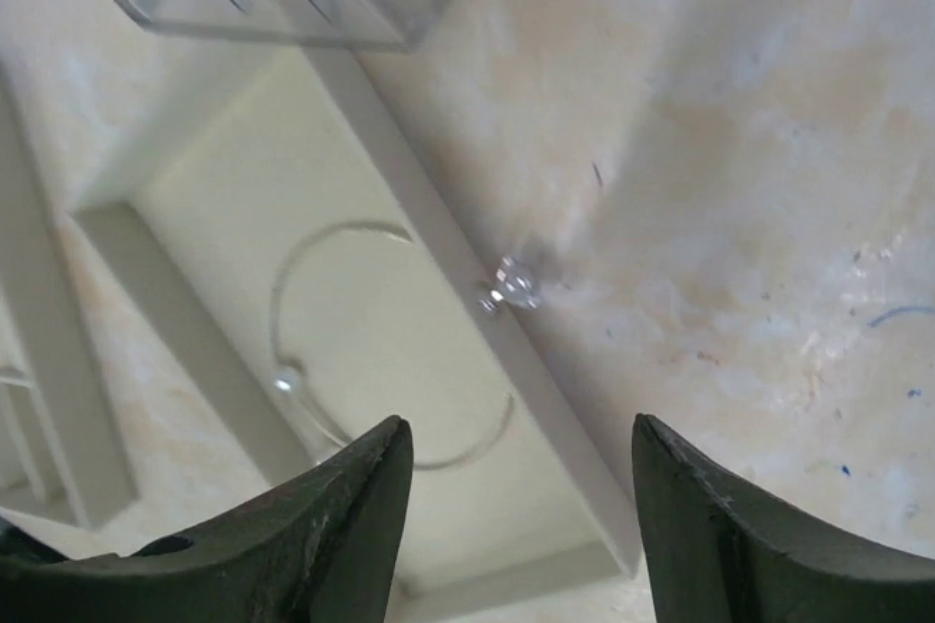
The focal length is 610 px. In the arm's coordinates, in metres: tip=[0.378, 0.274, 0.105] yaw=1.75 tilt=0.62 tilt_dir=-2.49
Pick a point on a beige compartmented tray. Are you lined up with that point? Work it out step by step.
Beige compartmented tray: at (30, 453)
Going straight down, the gripper lands at: (593, 333)
Error right in the picture ~ -0.302 m
Error up in the picture ~ -0.095 m
Picture right, in the arm's axes = (cos(yaw), sin(yaw)) = (cos(1.75), sin(1.75)) = (-0.178, 0.984)
Picture up, in the arm's axes = (-sin(yaw), cos(yaw)) = (-0.984, -0.178)
Move = error right * picture right + error up * picture up = -0.302 * (-0.178, 0.984) + (-0.095) * (-0.984, -0.178) = (0.147, -0.280) m
Target = tip + move = (0.378, 0.274) + (0.147, -0.280) = (0.525, -0.006) m
Distance to move = sqrt(0.147**2 + (-0.280)**2) = 0.316 m
Lined up (within 0.02 m)? 0.316 >= 0.02, so no
